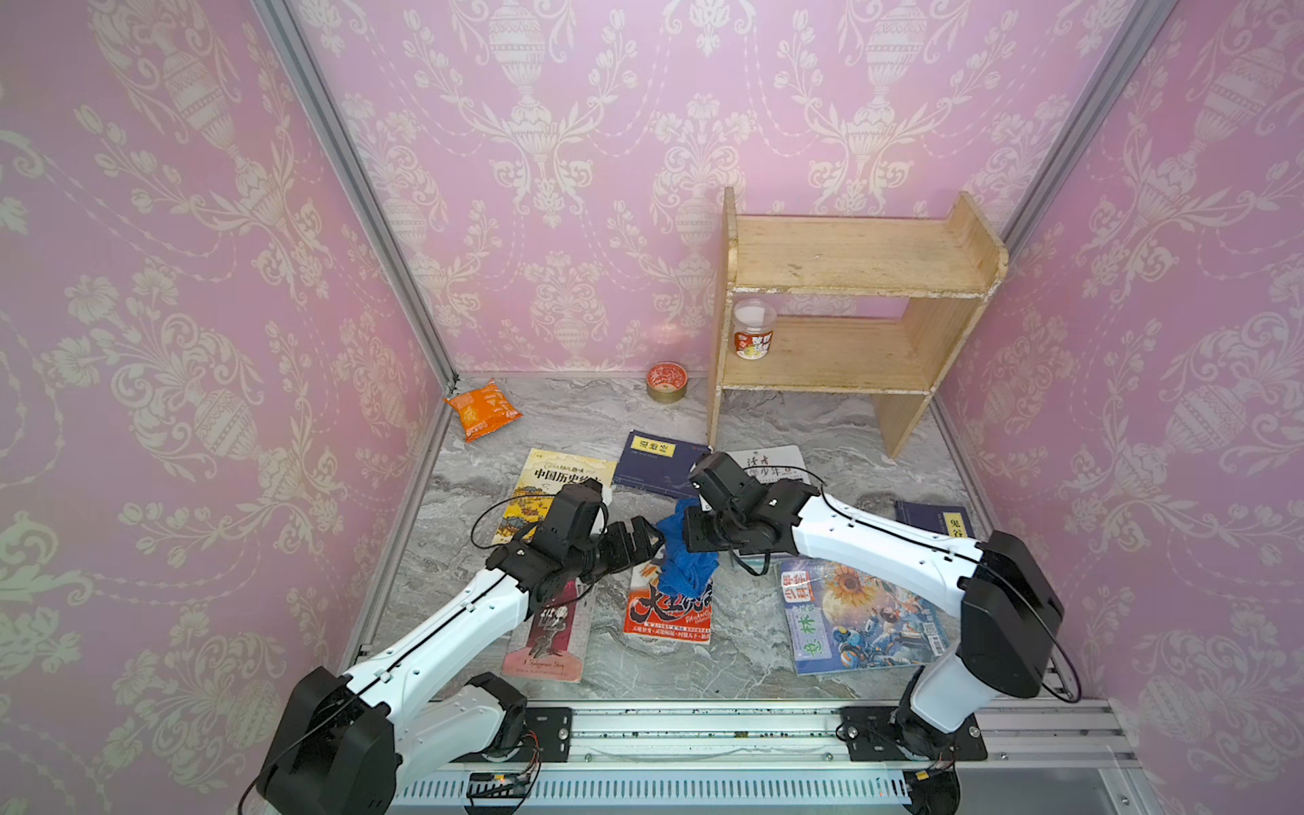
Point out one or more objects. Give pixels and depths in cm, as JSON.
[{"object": "wooden two-tier shelf", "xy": [944, 269], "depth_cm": 78.8}, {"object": "orange snack bag", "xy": [483, 412], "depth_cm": 111.2}, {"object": "white red cup", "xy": [754, 320], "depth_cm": 94.5}]
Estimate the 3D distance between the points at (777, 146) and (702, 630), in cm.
82.8
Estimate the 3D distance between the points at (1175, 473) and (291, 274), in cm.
129.6
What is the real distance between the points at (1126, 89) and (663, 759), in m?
1.211
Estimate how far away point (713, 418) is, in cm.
100.4
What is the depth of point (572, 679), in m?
0.793
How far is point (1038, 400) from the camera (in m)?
0.932
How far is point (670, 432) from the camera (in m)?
1.123
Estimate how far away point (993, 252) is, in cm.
73.7
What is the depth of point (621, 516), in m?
0.991
